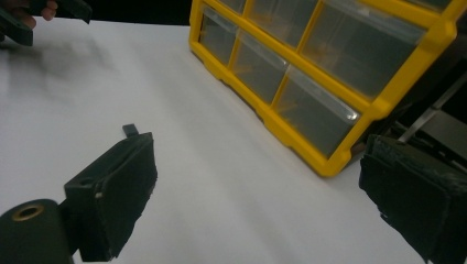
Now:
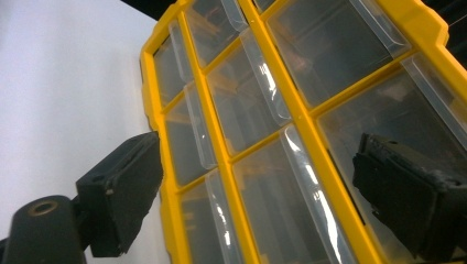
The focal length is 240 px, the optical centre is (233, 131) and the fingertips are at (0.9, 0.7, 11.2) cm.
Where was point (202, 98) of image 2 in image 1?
[254, 33]
